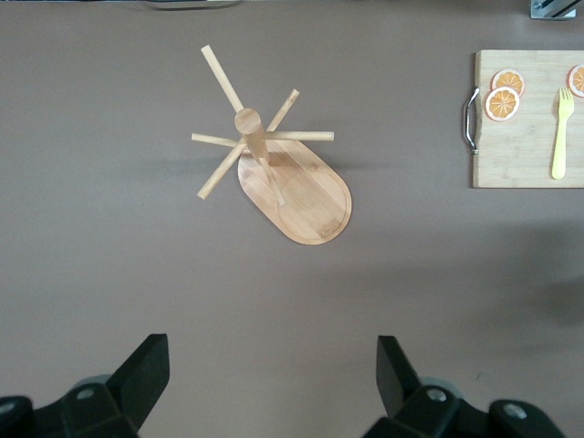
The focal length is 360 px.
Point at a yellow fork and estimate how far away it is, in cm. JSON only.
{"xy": [567, 100], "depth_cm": 61.2}
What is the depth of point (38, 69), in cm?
58.7
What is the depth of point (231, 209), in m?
0.617
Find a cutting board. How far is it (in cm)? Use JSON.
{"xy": [516, 146], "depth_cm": 61.7}
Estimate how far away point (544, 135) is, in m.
0.618
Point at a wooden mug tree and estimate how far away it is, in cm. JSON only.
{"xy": [288, 182], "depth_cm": 60.7}
